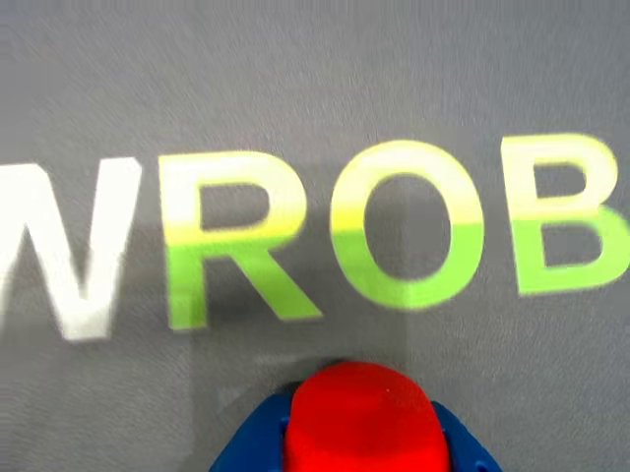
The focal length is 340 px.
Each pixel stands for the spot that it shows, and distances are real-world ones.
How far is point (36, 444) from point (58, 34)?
12.3 centimetres

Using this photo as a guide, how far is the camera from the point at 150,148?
104 mm

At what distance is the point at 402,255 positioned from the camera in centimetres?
10.7

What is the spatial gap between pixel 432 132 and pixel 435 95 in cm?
1.3

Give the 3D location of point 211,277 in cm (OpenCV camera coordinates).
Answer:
(-3.0, 1.1, 10.2)

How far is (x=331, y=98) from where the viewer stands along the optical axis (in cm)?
11.0

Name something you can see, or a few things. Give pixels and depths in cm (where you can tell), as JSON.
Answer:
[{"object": "red ball", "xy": [359, 418]}, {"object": "grey mat", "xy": [315, 78], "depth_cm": 11.1}]

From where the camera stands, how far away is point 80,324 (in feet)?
0.322

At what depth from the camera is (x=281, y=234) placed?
0.105m

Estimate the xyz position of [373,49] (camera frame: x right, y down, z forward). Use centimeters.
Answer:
(2.0, -6.3, 11.3)

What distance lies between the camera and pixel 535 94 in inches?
4.59

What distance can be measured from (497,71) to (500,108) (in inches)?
0.53

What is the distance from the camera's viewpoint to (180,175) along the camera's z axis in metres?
0.104

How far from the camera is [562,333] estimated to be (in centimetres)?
10.9

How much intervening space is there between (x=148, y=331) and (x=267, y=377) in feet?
0.121
